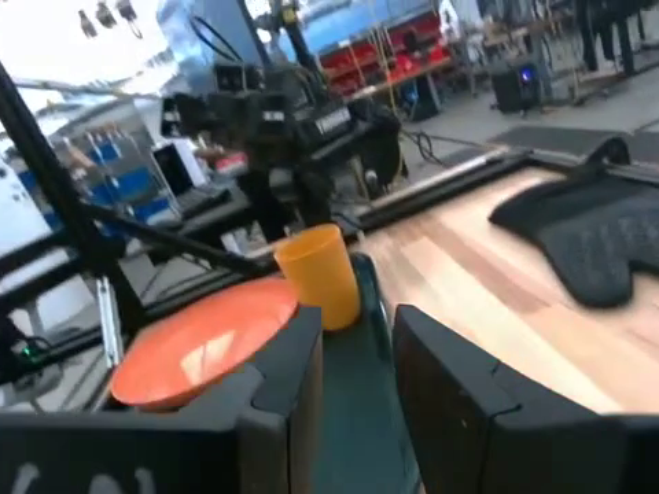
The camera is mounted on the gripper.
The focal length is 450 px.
Bucketing x into two bins where bin 0 is the left half, which does the part of the plate at (207,349) fall in, column 0 or column 1?

Column 0.

To slip past the plate at (207,349) without contact, should the gripper travel along the right or left part of the frame?

Right.

